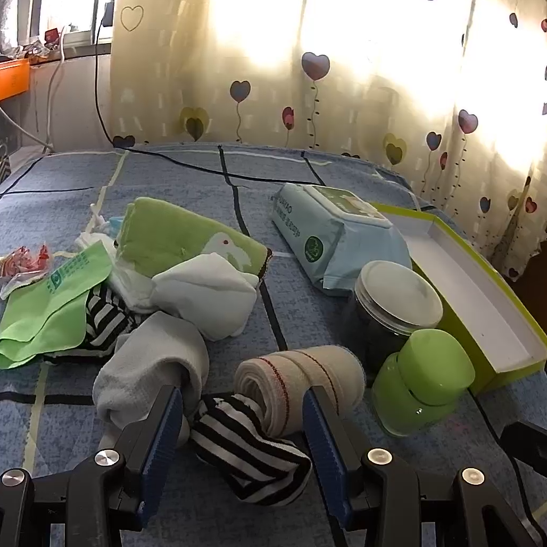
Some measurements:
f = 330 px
In the picture, if the black-and-white striped sock at (250, 455) slid a little to the left, would the sideways gap between the black-and-white striped sock at (250, 455) and the grey sock at (156, 366) widen? No.
If the wipes pack and the green jar swapped places, would the wipes pack look bigger to the camera afterward? Yes.
Which side of the white sock at (209, 295), right or left from the camera's view, can a gripper come in from sideways with no risk of bumping the green jar? Left.
Relative to the green towel at (183, 235), is the camera's pointing error a rightward one? Yes.
Which way should the camera pan to push the empty green-edged box lid further from the centre of the view, right or left? Left.
Which side of the green jar, left or right as the camera sees it, would you poke so that it slides closer to the black-and-white striped sock at (250, 455)? Right.
